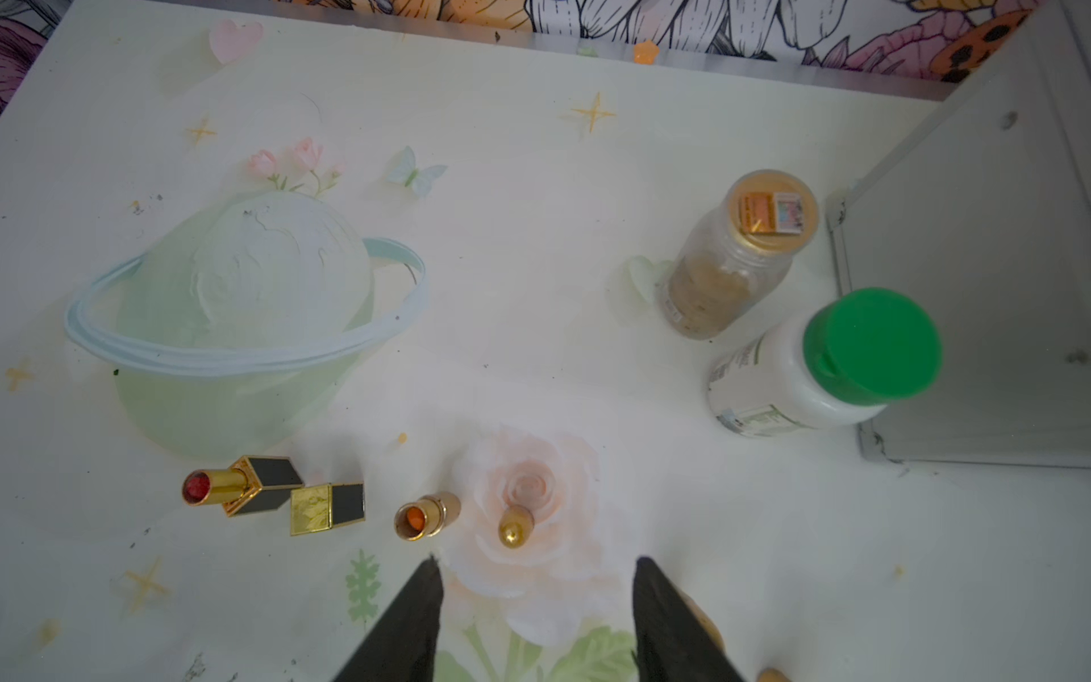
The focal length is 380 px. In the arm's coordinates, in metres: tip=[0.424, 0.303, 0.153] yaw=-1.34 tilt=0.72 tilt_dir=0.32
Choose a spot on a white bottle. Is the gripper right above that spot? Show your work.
White bottle: at (850, 356)
Going straight down, the gripper lands at: (557, 509)
Offset right in the image ~ 0.111 m
Offset up in the image ~ 0.061 m
Image right, in the arm's axes = (cos(yaw), sin(yaw)) = (cos(-1.34), sin(-1.34)) = (0.229, -0.973)
Image up, in the arm's axes = (-sin(yaw), cos(yaw)) = (0.973, 0.229)
Move = offset right * image right + offset up * image up = 0.111 * (0.229, -0.973) + 0.061 * (0.973, 0.229) = (0.085, -0.094) m
Target = tip + move = (0.424, 0.303) + (0.085, -0.094) = (0.509, 0.209) m
Length of the move = sqrt(0.085**2 + (-0.094)**2) = 0.127 m
Lined up (within 0.02 m)? 0.127 >= 0.02, so no
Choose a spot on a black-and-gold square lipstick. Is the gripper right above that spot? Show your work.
Black-and-gold square lipstick: at (255, 484)
Going straight down, the gripper lands at: (557, 509)
Offset right in the image ~ -0.166 m
Offset up in the image ~ 0.013 m
Image right, in the arm's axes = (cos(yaw), sin(yaw)) = (cos(-1.34), sin(-1.34)) = (0.229, -0.973)
Image up, in the arm's axes = (-sin(yaw), cos(yaw)) = (0.973, 0.229)
Move = offset right * image right + offset up * image up = -0.166 * (0.229, -0.973) + 0.013 * (0.973, 0.229) = (-0.025, 0.164) m
Target = tip + move = (0.424, 0.303) + (-0.025, 0.164) = (0.399, 0.467) m
Length of the move = sqrt((-0.025)**2 + 0.164**2) = 0.166 m
Lined up (within 0.02 m)? 0.166 >= 0.02, so no
